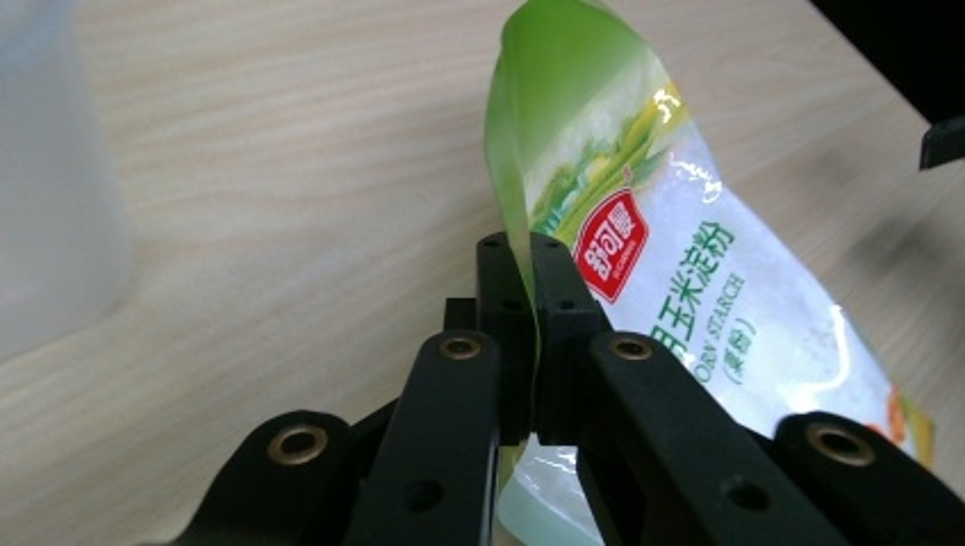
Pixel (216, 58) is 0 millimeters above the table.
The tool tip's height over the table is 62 millimeters.
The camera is 151 millimeters above the table.
